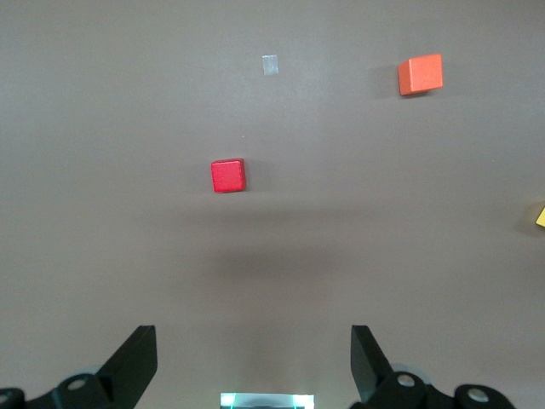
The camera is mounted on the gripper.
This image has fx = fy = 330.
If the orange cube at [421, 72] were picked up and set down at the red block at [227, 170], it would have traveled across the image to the left.
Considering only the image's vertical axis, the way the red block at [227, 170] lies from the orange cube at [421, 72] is down.
